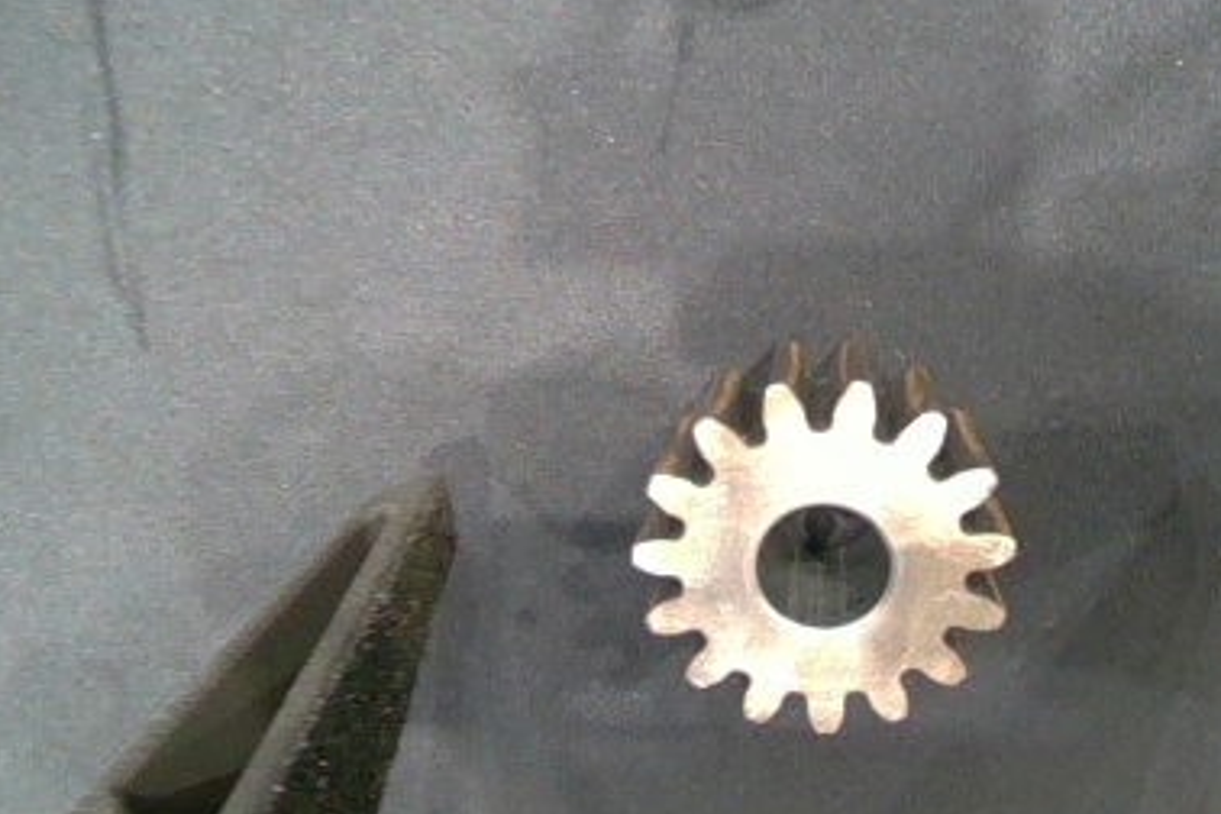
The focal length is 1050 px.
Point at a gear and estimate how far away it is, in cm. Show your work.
Position in the image: (825, 537)
Edges: (650, 628), (986, 460)
Span in the image = sqrt((986 - 650)^2 + (628 - 460)^2) = 376 px
Physical span: about 4.1 cm
Distance from the camera = focal length * physical span / span in the image = 1050 * 4.1 / 376 = 11.4 cm
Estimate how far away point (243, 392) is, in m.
0.137
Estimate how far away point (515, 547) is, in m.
0.143
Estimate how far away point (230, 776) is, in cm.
8.4
